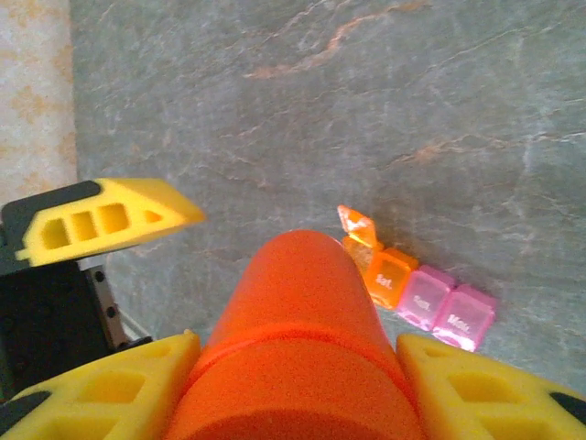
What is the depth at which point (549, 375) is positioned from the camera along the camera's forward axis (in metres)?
0.23

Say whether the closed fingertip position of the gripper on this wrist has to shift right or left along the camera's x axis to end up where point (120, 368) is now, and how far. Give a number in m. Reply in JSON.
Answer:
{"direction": "left", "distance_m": 0.036}

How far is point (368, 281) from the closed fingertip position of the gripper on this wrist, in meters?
0.19

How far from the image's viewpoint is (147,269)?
507 millimetres

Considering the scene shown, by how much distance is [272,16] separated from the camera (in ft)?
1.01

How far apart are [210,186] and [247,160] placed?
66 mm

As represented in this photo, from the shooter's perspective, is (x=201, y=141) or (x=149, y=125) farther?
(x=149, y=125)

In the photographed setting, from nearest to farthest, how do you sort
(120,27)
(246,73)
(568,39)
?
(568,39)
(246,73)
(120,27)

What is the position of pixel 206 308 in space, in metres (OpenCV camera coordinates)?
(-0.111, 0.113, 0.441)

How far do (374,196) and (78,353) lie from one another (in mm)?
216

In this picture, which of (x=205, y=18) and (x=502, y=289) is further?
(x=205, y=18)

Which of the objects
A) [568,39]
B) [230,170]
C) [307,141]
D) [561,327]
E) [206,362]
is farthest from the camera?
[230,170]

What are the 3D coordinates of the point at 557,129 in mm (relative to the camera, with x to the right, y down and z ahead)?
(152, -51, 206)

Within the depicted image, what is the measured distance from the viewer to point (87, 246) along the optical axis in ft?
0.44

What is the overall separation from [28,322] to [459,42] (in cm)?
28.1

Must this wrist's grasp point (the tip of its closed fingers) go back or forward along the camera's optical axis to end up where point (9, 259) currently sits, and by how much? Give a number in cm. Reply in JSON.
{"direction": "forward", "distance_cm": 4.1}

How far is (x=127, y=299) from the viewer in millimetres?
561

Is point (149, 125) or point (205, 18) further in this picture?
point (149, 125)

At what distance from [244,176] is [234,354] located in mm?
306

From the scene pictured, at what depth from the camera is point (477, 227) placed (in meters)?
0.24

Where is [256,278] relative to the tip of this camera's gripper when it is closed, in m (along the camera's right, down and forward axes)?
(-0.012, -0.018, 0.009)

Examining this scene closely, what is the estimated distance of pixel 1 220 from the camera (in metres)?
0.14

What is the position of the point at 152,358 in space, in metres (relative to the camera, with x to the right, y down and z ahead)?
(-0.031, 0.030, 0.076)

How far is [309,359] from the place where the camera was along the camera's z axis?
0.06 metres

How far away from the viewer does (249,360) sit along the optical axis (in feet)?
0.21

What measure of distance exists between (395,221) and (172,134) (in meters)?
0.28

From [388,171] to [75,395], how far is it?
0.24 m
